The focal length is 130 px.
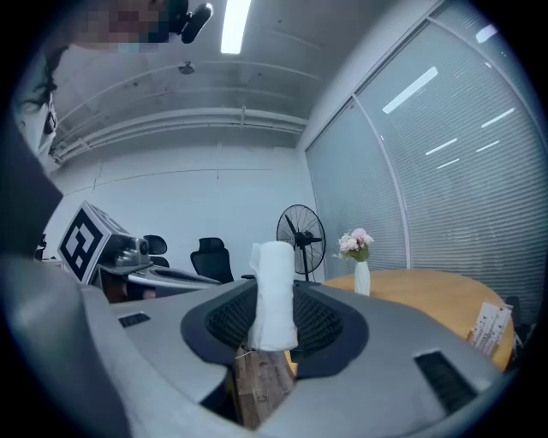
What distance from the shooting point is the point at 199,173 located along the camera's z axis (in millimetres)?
1759

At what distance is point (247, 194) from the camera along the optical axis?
1.890 meters

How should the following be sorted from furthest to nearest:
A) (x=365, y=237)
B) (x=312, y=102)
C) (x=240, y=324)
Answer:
1. (x=312, y=102)
2. (x=365, y=237)
3. (x=240, y=324)

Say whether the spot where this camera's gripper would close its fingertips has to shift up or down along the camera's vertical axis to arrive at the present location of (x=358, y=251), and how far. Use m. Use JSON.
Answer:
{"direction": "down", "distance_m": 0.095}

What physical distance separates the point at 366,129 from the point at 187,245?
2.454 meters

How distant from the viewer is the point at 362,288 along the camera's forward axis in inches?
18.57

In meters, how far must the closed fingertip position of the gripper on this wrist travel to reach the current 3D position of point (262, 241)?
1.750

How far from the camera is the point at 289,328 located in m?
0.087

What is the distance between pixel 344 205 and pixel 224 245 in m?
1.589

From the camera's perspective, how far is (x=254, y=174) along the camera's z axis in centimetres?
197.8

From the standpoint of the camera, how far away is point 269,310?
0.300ft

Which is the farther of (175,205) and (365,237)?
(175,205)

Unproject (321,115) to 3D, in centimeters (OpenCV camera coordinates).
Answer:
(66.2, -142.7, 145.3)

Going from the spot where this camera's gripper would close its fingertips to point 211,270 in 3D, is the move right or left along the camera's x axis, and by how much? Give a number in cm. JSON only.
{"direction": "left", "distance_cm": 73.3}

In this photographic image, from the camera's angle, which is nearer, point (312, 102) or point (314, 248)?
point (314, 248)

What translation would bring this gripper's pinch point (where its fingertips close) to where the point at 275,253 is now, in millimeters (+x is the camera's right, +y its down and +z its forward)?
(8, -21, 7)

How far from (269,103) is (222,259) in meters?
2.718

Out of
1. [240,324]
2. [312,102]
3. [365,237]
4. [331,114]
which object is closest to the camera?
[240,324]

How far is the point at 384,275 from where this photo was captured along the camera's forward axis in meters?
0.709

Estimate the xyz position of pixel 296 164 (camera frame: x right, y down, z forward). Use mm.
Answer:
(411, -955, 2206)

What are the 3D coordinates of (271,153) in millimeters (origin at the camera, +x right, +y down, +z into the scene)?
(-50, -1127, 2126)

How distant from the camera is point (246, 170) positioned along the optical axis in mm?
1954

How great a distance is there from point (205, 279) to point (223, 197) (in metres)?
1.809

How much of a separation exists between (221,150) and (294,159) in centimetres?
129.4

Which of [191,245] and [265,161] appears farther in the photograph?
[265,161]

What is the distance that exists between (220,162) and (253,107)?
1.177 m

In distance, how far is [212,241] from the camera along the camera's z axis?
5.010 feet
